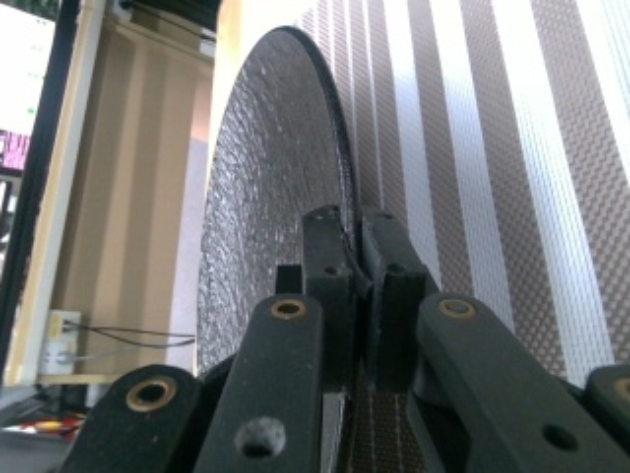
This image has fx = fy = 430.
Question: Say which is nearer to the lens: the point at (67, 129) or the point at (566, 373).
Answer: The point at (566, 373)

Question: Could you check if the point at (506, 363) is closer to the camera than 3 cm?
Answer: No

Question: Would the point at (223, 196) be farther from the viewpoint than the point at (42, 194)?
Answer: No

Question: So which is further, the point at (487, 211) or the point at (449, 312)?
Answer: The point at (487, 211)

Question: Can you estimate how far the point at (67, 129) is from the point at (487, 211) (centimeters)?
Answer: 133.2 cm

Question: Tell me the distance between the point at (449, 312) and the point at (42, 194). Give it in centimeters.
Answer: 121.1 cm

